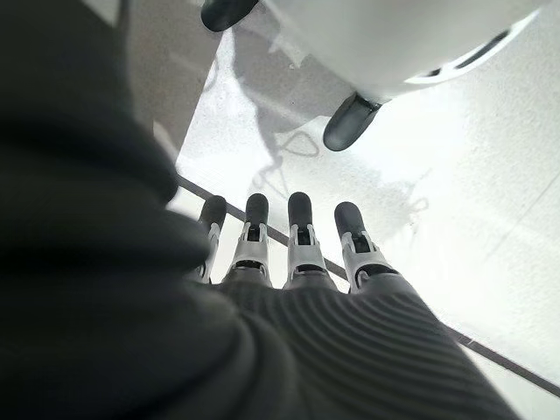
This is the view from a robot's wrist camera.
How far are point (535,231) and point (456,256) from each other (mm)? Around 145 millimeters
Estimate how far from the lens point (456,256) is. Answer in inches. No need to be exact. Around 21 inches
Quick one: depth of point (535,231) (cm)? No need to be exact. Around 49 centimeters
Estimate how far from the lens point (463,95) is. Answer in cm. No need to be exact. Around 47 centimeters
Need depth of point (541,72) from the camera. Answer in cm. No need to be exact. Around 43 centimeters
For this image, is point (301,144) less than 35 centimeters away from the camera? No
